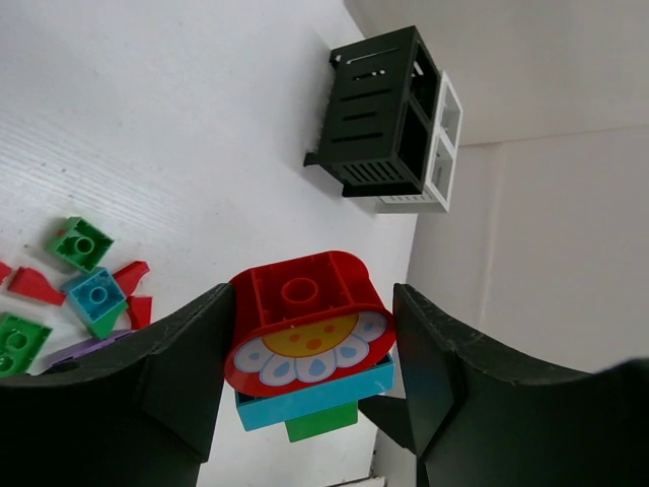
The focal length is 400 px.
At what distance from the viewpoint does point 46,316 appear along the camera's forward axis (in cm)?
29.7

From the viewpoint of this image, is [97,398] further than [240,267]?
No

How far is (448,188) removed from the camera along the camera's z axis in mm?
627

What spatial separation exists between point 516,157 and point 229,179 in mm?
666

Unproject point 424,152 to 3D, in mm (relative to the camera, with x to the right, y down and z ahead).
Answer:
(133, -132, 544)

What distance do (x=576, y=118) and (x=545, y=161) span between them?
97 mm

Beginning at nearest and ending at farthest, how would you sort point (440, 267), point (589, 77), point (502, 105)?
point (589, 77) → point (502, 105) → point (440, 267)

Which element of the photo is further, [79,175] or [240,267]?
[240,267]

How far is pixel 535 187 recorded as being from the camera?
802 mm

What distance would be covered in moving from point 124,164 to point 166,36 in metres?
0.131

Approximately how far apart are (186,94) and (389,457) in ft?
2.379

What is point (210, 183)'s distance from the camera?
41.4 cm

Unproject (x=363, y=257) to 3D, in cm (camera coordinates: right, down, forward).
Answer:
(6.1, 1.4, 67.4)

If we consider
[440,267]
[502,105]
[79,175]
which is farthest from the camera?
[440,267]

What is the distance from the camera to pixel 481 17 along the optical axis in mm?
602

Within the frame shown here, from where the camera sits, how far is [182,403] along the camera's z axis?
98 mm

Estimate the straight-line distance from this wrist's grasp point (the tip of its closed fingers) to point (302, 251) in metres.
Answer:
0.394

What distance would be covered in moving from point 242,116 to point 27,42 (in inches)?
8.01

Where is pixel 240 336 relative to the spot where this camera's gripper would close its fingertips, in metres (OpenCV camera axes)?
(-0.023, 0.013, -0.016)

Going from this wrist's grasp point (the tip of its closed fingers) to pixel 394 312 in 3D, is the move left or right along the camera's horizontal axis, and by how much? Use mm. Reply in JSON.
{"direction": "right", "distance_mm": 30}

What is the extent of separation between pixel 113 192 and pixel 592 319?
743 millimetres

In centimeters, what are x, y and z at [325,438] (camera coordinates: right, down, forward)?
(-0.4, 28.9, 60.3)

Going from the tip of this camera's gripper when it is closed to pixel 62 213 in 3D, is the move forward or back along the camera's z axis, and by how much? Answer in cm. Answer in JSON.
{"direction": "forward", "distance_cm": 15.4}

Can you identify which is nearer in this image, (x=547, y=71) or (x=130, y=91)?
(x=130, y=91)

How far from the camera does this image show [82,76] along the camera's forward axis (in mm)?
311

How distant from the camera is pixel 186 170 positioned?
389 mm

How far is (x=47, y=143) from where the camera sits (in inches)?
11.52
